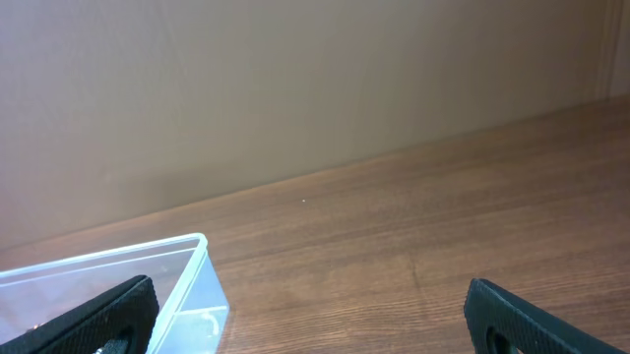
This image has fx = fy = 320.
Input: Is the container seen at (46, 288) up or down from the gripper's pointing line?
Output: Down
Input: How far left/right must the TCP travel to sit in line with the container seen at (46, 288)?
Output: 30.6 centimeters to the left
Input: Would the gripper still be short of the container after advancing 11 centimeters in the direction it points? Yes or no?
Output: Yes
